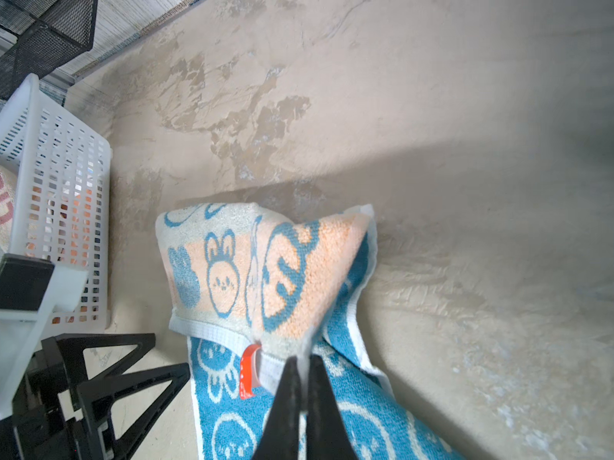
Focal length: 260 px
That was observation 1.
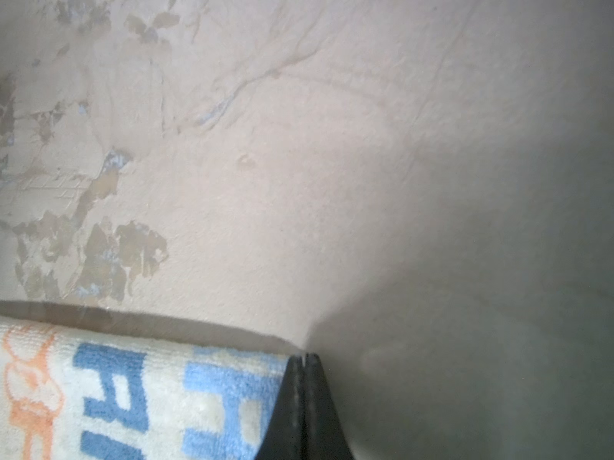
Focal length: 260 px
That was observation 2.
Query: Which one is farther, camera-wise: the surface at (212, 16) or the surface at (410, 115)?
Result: the surface at (212, 16)
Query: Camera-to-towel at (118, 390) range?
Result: 11.7 cm
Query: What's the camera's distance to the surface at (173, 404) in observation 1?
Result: 26.1 cm
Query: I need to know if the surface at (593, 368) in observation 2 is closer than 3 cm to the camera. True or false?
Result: false
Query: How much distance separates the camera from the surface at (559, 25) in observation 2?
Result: 8.5 cm
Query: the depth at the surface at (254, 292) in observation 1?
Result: 19.6 cm
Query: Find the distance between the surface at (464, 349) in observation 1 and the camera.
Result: 15.4 cm
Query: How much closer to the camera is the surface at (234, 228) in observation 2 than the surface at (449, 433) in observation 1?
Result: 3.4 cm
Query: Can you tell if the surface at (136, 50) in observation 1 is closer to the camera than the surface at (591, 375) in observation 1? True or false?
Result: false
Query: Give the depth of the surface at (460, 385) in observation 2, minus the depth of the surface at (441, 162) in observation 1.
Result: -9.0 cm
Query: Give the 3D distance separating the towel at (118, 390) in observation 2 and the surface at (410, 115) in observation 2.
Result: 16.6 cm
